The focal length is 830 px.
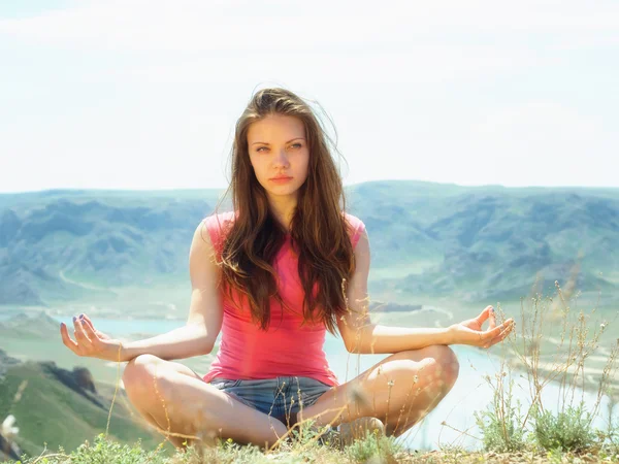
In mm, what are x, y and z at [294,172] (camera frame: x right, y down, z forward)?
(-77, -304, 4254)

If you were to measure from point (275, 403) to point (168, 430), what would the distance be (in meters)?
0.59

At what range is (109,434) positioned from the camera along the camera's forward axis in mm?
3875

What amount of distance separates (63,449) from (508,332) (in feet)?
7.42

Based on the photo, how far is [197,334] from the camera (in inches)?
162

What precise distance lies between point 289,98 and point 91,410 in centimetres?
848

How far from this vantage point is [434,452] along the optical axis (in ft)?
13.3

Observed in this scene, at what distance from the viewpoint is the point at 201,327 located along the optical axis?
4148 mm

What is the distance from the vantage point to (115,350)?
3.76 m

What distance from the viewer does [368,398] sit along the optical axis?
4.02 m

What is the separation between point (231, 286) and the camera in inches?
169

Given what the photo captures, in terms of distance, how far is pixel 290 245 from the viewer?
443 centimetres

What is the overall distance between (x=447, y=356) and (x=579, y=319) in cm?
65

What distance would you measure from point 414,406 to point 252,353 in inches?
34.1

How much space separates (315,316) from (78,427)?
7.28 m

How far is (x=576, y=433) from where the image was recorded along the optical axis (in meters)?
3.90

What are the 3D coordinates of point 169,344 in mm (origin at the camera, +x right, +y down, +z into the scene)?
(-669, 540, 3975)

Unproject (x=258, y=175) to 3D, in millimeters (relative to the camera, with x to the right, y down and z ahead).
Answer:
(-264, -291, 4301)
